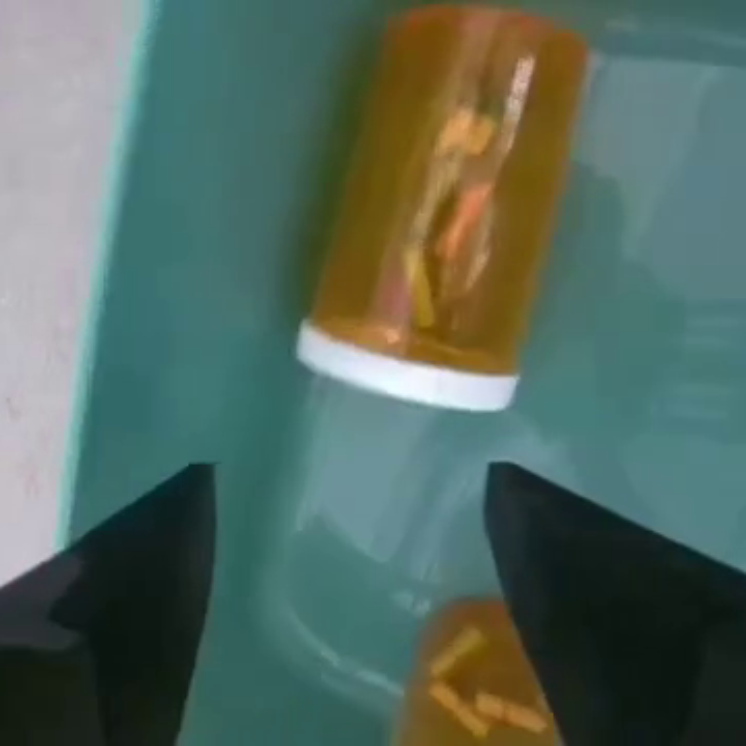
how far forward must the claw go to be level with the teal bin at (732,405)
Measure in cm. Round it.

Estimated 3 cm.

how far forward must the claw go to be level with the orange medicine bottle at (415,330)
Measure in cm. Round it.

Estimated 2 cm.

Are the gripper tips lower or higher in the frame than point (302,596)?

The gripper tips are higher in the frame.

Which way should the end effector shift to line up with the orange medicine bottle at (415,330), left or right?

Right, no doubt.

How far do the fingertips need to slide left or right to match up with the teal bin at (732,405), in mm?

Something like 82 mm to the right.

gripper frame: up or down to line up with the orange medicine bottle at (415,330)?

The gripper should go up.

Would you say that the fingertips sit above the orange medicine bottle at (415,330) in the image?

No.

